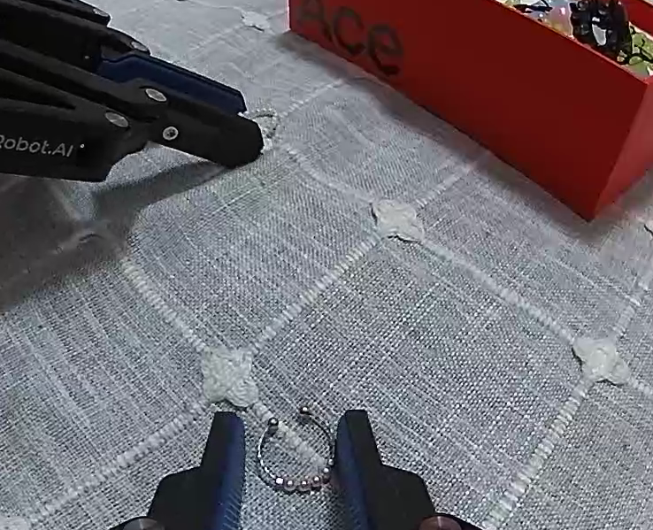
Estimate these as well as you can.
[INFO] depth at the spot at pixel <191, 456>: 4 inches
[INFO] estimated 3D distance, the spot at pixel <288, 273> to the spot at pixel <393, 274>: 1 inch
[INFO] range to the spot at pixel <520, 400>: 5 inches
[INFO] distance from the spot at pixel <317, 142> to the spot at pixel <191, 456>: 5 inches
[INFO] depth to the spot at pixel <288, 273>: 6 inches
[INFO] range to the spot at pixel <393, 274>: 6 inches
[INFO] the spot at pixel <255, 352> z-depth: 5 inches
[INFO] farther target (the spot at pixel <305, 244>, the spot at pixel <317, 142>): The spot at pixel <317, 142>
